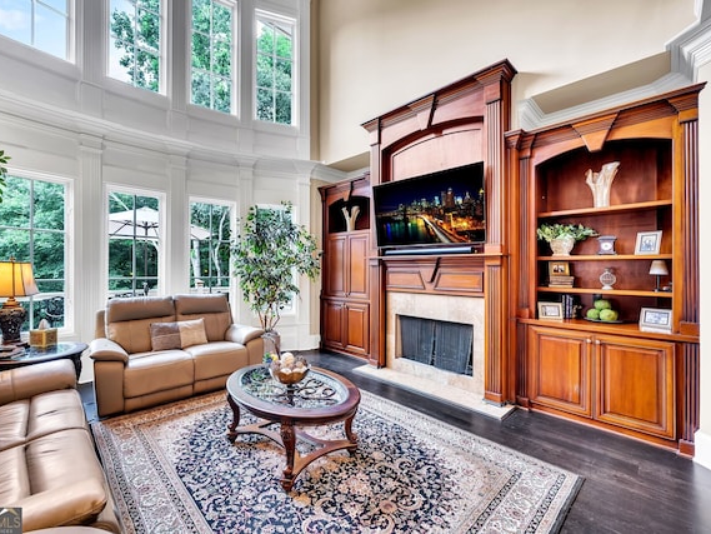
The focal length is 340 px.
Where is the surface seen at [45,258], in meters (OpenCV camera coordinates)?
(-3.49, -0.10, 3.70)

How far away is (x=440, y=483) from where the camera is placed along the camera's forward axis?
214 cm

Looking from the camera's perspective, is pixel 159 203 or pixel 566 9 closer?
pixel 566 9

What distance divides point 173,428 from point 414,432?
6.44 feet

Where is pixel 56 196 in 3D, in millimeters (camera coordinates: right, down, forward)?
(-3427, -802, 3779)

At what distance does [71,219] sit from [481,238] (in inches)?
180

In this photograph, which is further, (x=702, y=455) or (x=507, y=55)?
(x=507, y=55)

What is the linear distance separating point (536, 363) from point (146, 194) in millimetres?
5004

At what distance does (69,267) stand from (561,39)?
5633 mm

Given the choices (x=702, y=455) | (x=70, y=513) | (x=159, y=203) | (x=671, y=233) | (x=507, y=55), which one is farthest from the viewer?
(x=159, y=203)

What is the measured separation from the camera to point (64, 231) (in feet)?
12.5

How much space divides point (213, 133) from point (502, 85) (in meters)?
3.84

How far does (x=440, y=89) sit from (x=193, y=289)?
4143 mm

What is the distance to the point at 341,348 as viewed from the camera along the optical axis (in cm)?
532

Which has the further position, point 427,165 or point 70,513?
point 427,165

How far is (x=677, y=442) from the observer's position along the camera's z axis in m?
2.62

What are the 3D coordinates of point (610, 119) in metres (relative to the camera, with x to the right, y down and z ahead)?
(2.11, -1.23, 2.93)

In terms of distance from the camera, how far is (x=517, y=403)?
3.41 metres

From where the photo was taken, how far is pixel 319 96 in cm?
585

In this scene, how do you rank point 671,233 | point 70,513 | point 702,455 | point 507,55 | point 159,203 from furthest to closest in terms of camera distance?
point 159,203
point 507,55
point 671,233
point 702,455
point 70,513

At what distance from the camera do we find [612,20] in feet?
9.74

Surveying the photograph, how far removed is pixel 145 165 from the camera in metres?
4.36

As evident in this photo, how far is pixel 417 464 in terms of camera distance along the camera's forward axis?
2333mm
